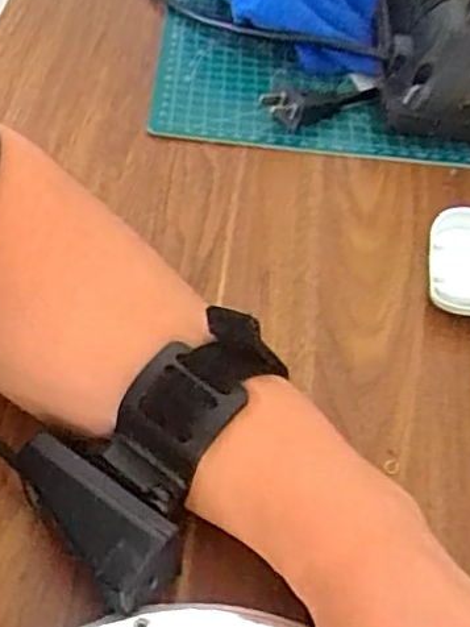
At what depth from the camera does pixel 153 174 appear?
43.6 cm

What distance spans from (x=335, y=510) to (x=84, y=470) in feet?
0.29

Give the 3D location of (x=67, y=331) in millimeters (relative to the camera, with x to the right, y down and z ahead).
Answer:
(-61, 7, 273)

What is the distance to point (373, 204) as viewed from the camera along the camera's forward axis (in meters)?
0.44

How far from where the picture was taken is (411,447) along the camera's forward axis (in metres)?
0.33

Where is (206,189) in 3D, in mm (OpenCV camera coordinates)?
(-17, -68, 432)

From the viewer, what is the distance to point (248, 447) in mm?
250

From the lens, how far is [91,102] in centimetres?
47.9

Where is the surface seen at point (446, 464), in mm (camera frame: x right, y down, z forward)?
(92, 66, 326)

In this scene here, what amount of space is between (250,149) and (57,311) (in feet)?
0.71

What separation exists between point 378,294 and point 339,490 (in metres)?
0.16

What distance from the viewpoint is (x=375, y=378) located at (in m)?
0.35

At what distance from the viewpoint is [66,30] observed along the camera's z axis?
20.98 inches

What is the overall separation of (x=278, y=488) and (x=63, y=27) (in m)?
0.41

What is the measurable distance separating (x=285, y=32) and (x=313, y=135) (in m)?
0.09

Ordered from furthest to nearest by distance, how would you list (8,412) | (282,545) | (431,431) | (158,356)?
(431,431) > (8,412) > (158,356) > (282,545)

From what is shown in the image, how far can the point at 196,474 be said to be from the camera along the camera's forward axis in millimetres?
256

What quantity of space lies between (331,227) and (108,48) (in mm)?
213

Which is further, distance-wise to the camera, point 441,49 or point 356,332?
point 441,49

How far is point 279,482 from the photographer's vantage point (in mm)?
245

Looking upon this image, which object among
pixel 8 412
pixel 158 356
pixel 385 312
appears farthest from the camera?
pixel 385 312

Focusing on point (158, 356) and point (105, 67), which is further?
point (105, 67)
